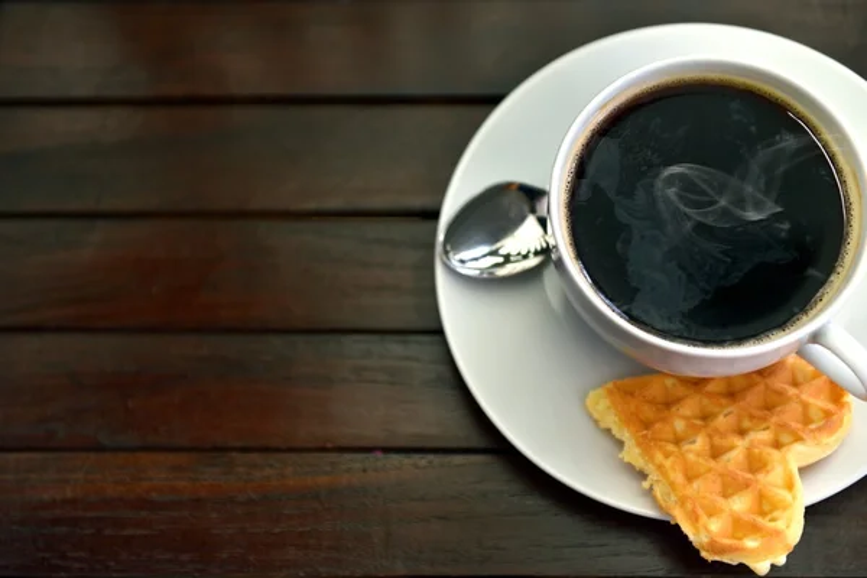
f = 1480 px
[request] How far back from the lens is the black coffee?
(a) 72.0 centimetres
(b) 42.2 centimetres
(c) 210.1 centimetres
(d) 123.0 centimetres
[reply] b
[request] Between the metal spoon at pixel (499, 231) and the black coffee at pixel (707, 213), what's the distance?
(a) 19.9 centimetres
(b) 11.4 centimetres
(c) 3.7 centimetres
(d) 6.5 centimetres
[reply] d
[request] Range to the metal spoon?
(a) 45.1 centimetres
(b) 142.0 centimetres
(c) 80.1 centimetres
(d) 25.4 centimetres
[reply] a
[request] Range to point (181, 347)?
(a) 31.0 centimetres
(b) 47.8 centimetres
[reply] b
